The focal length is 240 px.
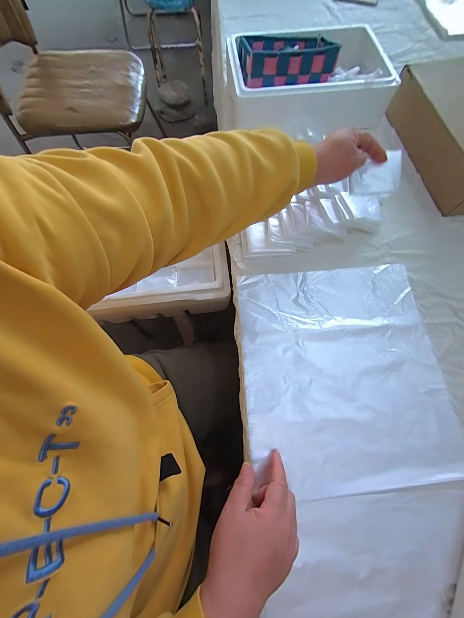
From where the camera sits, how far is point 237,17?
64.2cm

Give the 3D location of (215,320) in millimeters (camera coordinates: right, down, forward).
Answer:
(-61, 45, 906)

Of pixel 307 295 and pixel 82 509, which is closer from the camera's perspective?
pixel 82 509

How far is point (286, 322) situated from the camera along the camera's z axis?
1.257 ft

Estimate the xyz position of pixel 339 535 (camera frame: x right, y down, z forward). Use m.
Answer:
(0.136, 0.288, 0.305)

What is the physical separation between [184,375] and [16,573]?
30.8 centimetres

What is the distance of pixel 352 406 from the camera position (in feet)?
1.15

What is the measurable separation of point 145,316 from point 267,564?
0.45 meters

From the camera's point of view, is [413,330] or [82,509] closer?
[82,509]

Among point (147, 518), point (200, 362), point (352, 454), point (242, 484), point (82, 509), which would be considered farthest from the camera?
point (200, 362)

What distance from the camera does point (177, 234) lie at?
0.766ft

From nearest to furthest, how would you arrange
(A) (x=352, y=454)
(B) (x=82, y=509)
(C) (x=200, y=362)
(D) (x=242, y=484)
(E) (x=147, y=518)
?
(B) (x=82, y=509) → (E) (x=147, y=518) → (D) (x=242, y=484) → (A) (x=352, y=454) → (C) (x=200, y=362)

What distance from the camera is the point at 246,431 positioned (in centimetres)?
33.8

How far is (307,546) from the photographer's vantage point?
300 millimetres

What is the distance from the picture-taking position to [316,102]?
470mm

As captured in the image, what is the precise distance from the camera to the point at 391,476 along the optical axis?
0.32 m

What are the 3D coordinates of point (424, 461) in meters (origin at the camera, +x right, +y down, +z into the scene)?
(0.261, 0.208, 0.326)

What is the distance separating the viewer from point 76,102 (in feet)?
2.44

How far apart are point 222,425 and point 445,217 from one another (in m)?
0.57

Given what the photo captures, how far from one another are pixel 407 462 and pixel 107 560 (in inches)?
14.32

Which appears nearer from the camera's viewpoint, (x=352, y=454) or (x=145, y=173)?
(x=145, y=173)

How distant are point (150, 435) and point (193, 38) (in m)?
2.00

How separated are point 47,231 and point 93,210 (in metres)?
0.03
